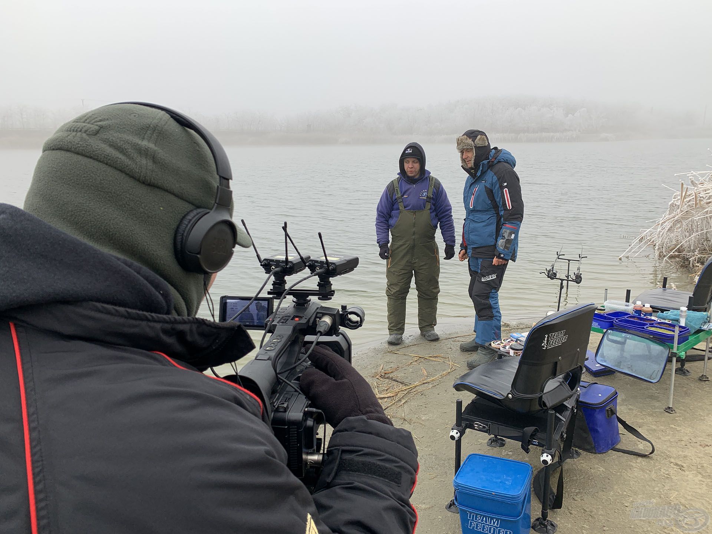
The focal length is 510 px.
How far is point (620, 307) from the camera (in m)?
4.340
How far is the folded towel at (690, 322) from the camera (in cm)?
377.7
